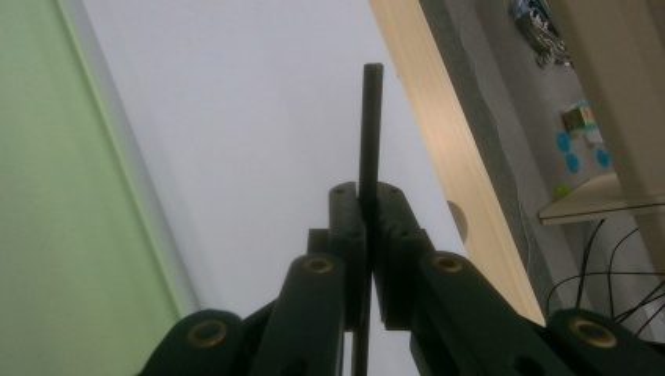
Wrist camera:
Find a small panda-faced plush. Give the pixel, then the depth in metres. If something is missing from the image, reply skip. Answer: skip
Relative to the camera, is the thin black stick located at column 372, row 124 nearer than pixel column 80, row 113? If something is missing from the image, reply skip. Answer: Yes.
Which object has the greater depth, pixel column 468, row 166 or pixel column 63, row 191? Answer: Pixel column 468, row 166.
